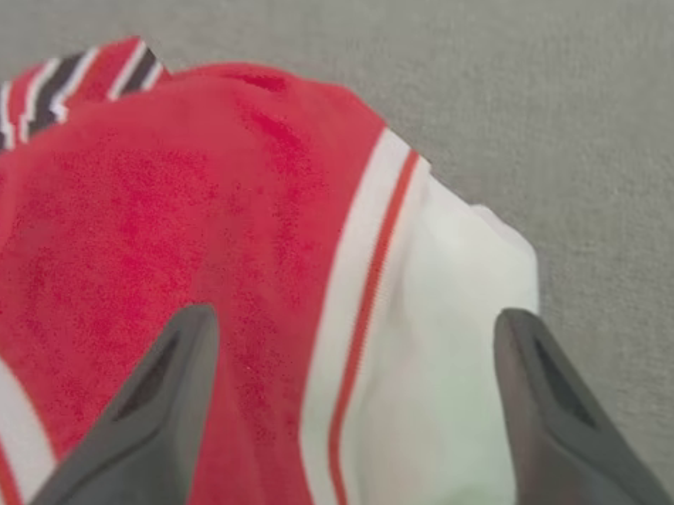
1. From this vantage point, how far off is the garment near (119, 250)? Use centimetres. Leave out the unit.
16.2
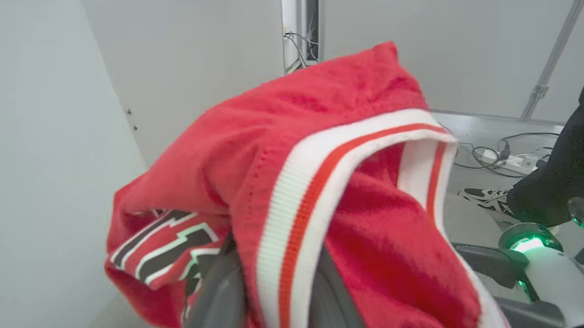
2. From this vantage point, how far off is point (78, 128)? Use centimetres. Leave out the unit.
35.8
